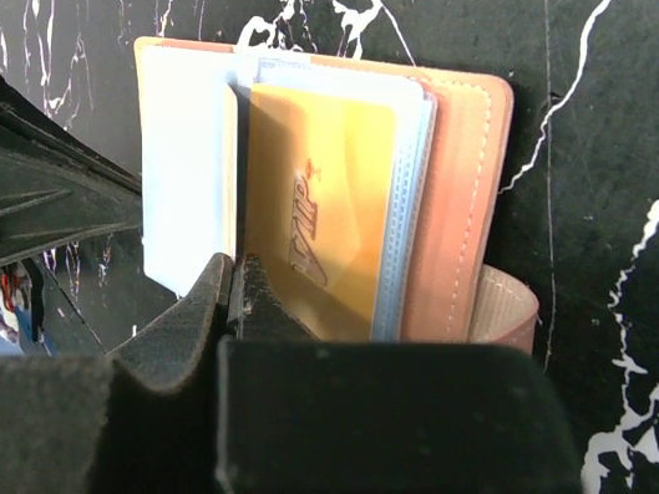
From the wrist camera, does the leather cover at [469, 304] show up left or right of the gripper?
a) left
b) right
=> b) right
